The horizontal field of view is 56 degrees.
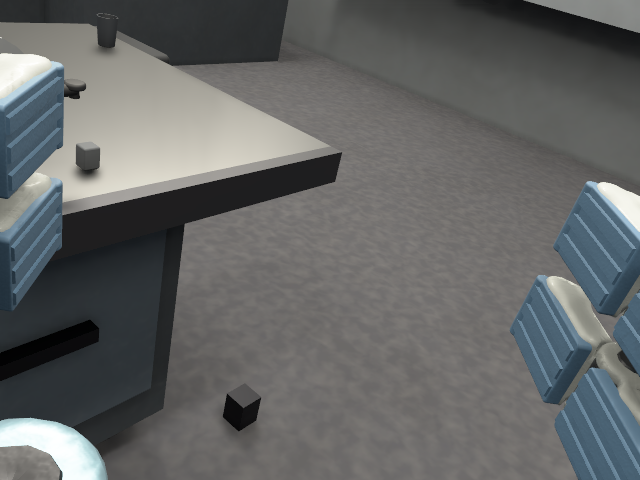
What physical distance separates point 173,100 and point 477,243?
1796 millimetres

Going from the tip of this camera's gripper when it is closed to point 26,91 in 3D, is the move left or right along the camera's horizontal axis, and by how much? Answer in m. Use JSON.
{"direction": "left", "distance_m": 0.054}

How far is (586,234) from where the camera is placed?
0.456 ft

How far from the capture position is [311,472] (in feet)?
4.674

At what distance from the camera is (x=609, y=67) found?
393.2cm

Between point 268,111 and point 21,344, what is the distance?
2.895 metres

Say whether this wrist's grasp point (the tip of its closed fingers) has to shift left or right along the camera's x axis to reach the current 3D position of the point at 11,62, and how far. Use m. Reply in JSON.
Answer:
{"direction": "left", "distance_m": 0.060}

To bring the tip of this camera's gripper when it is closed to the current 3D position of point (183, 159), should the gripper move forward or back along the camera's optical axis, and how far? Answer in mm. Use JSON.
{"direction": "forward", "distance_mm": 851}

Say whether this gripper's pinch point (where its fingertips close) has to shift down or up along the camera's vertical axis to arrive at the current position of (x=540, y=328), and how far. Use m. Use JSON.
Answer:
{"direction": "down", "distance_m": 0.029}

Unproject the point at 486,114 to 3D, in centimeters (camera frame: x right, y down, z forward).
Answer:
(125.0, -94.2, 454.9)

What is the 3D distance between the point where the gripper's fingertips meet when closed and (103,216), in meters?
0.735

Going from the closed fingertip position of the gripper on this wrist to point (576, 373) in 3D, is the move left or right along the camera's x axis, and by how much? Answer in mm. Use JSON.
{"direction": "right", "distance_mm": 60}

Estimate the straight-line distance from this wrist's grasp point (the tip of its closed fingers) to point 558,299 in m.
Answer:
0.064

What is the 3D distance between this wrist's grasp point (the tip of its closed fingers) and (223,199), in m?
0.859

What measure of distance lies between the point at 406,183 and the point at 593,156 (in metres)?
1.738

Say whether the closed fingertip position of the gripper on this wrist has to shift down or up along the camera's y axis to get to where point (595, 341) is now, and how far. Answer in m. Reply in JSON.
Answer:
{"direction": "down", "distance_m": 0.030}

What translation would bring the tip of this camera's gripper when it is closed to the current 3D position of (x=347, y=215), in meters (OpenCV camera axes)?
(0.122, -0.101, 2.525)

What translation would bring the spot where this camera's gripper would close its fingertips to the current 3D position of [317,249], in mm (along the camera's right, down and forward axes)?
(-9, 44, 2205)

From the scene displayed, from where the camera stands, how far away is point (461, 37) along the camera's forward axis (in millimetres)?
4528

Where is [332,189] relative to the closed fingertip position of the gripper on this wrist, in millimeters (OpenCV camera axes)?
(60, -234, 2739)
